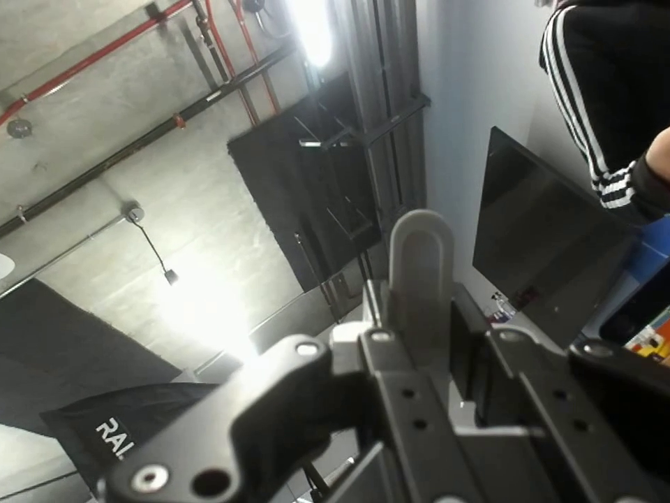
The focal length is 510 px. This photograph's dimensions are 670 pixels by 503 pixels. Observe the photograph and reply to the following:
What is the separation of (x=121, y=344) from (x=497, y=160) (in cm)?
317.8

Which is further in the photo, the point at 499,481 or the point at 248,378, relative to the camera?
the point at 248,378

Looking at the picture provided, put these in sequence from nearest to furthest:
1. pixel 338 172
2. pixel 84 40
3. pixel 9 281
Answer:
pixel 84 40
pixel 9 281
pixel 338 172

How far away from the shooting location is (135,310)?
13.433 ft

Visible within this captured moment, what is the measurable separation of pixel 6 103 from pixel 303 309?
11.542 ft

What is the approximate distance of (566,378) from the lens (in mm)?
105

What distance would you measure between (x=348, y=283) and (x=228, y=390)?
5559 mm

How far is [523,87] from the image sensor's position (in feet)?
9.471

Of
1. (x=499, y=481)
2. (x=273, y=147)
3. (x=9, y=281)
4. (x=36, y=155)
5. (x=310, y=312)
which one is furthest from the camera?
(x=310, y=312)

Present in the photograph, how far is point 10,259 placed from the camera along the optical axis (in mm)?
3177

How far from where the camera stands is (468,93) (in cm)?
337.4

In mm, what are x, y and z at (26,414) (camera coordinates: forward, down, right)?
(3960, 1286, -2429)

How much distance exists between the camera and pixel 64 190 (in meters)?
3.032

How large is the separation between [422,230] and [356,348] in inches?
1.81

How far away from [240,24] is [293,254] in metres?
2.196

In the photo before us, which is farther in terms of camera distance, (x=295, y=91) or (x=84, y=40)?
(x=295, y=91)

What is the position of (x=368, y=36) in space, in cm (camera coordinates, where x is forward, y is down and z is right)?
(322.8, -134.6, 21.1)

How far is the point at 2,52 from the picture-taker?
231.3cm

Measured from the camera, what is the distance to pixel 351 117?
12.821 feet

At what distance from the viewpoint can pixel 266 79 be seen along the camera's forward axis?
3412mm

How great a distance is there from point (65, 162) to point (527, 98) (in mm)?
2676

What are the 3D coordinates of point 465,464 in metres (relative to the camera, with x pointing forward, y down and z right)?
(0.077, 0.032, 0.020)
